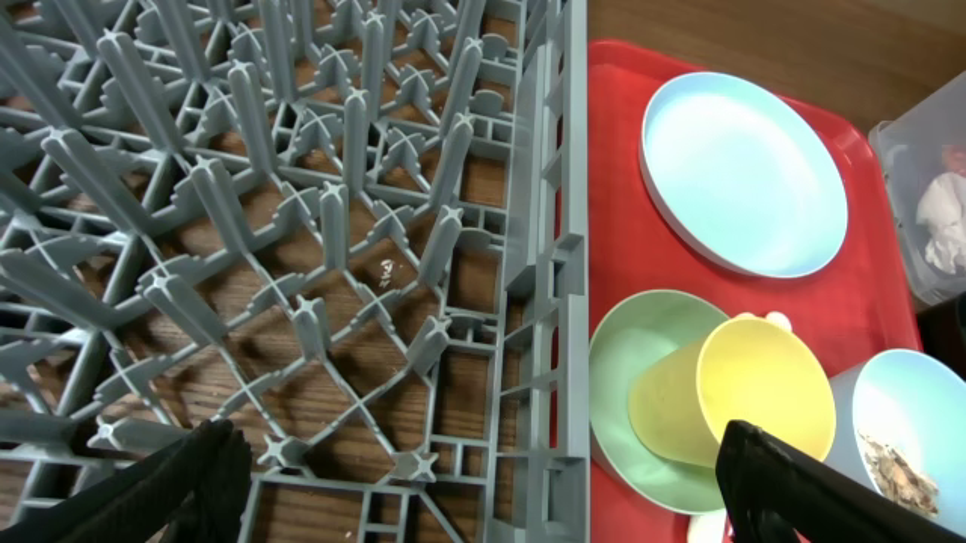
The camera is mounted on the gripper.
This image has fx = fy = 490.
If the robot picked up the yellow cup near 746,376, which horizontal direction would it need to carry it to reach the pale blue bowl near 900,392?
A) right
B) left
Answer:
A)
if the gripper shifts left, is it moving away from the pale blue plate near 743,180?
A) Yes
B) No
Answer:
A)
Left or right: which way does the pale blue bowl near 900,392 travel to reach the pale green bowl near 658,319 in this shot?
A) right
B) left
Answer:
B)
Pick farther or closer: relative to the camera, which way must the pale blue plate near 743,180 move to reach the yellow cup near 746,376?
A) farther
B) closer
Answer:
B)
